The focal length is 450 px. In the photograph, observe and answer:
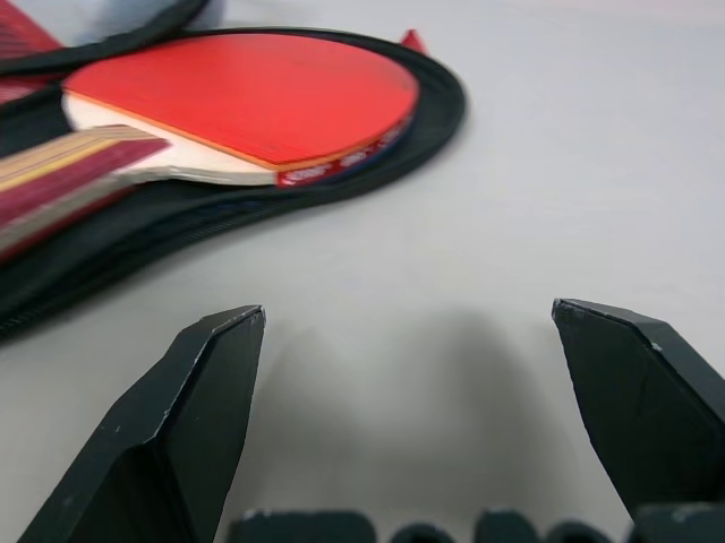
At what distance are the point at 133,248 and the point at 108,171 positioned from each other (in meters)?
0.028

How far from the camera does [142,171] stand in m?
0.147

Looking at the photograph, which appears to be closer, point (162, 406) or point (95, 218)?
point (162, 406)

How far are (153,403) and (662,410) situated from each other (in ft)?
0.241

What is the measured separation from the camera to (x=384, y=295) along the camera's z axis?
0.453 ft

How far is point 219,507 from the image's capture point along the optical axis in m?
0.073

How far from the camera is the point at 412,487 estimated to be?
0.317ft

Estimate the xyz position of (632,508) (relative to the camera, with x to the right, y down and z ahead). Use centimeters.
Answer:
(4.4, 3.8, 7.1)

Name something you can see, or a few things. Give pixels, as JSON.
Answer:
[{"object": "paddle", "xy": [244, 96]}]

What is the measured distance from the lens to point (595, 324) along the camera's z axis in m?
0.085

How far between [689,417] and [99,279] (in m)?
0.140

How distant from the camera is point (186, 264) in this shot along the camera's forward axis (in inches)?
5.70

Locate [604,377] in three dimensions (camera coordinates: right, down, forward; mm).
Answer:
(45, 19, 81)

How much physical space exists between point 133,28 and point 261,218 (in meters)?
0.164

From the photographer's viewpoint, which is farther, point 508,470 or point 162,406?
point 508,470

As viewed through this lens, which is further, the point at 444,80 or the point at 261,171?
the point at 444,80

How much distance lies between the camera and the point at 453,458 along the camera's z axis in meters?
0.101

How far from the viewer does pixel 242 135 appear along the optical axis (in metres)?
0.163
